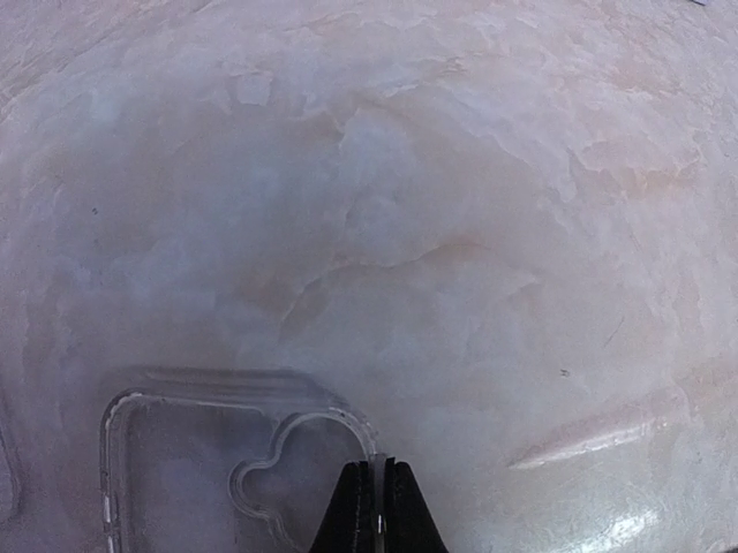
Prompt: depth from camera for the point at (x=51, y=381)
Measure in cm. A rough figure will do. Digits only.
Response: 10

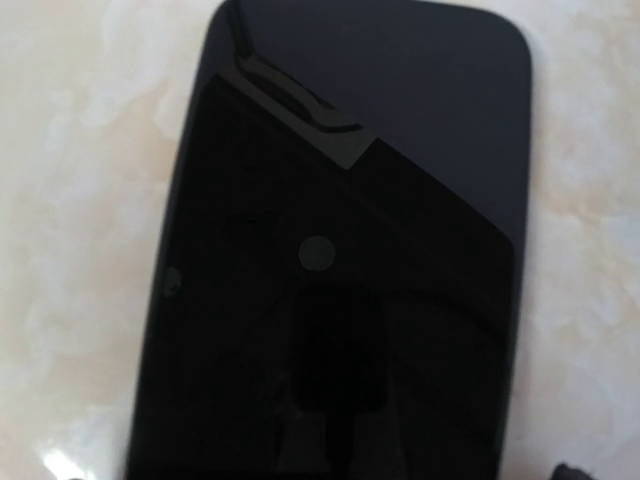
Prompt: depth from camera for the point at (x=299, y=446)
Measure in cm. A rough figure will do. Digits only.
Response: 9

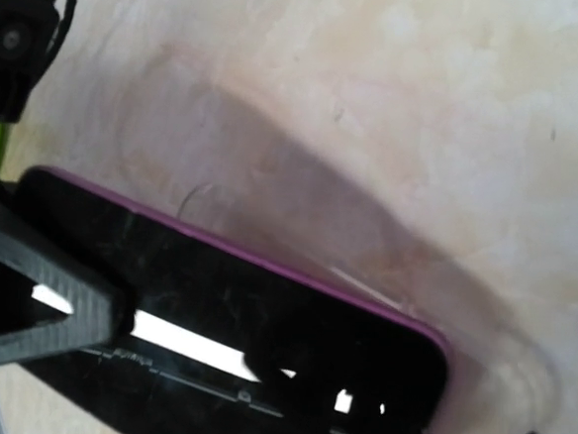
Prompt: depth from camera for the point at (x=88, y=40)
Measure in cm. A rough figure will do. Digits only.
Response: 35

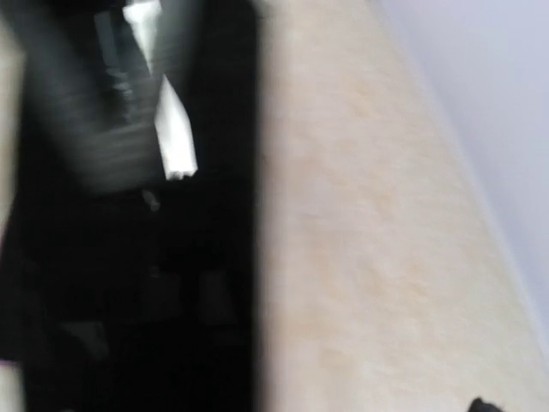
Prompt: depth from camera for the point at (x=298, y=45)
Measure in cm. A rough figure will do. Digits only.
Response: 48

